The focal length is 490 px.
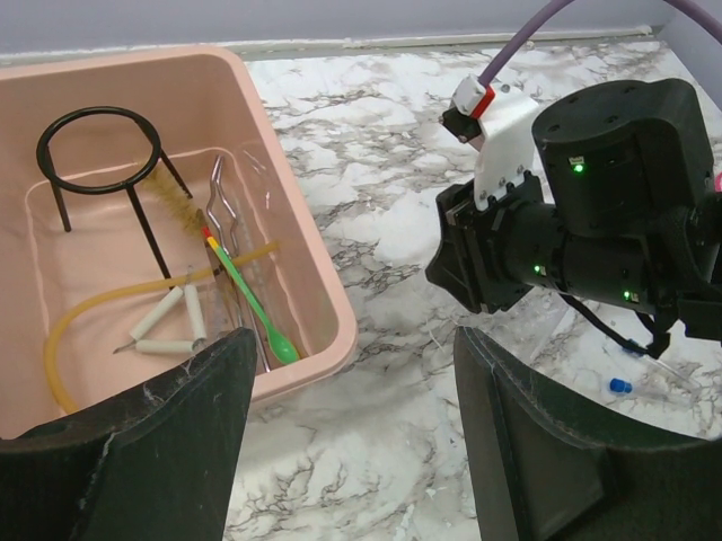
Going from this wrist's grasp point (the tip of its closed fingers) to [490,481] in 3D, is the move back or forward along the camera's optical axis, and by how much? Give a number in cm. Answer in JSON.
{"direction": "back", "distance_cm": 4.5}

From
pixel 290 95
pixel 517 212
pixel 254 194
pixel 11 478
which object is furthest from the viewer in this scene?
pixel 290 95

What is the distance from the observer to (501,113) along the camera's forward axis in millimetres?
297

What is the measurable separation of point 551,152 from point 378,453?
0.933 feet

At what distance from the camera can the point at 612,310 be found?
509mm

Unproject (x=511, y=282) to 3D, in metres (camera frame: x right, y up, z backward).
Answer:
(0.105, -0.008, -0.338)

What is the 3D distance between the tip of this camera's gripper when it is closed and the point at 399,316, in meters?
0.33

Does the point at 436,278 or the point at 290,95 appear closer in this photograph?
the point at 436,278

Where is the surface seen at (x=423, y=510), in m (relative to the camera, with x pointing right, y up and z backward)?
(0.051, -0.194, -0.390)

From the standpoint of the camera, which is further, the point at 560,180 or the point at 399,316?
the point at 399,316

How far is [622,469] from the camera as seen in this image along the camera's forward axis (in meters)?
0.05

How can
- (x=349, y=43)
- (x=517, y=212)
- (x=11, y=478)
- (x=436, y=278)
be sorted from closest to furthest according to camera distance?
(x=11, y=478) < (x=517, y=212) < (x=436, y=278) < (x=349, y=43)

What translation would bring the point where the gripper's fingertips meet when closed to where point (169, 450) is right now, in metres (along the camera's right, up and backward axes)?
(-0.032, -0.011, 0.064)

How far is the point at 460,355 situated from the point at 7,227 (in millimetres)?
377

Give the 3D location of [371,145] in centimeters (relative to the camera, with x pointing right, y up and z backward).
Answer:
(1.3, 14.5, -57.1)

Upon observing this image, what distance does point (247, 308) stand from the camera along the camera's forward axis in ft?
1.40

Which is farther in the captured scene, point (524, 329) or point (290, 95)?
point (290, 95)

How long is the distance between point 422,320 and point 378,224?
11.5 cm

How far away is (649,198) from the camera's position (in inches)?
8.81

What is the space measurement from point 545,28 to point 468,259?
57.3 cm

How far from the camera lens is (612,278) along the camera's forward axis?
10.16 inches

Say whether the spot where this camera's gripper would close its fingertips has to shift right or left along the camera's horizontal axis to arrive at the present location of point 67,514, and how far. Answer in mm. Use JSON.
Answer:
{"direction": "left", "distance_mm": 34}

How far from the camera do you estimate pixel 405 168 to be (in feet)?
1.84

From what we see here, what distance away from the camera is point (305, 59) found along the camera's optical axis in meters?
0.63

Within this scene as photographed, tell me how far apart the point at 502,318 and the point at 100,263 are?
1.254ft

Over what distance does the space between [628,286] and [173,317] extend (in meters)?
0.35

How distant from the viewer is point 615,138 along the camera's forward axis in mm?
212
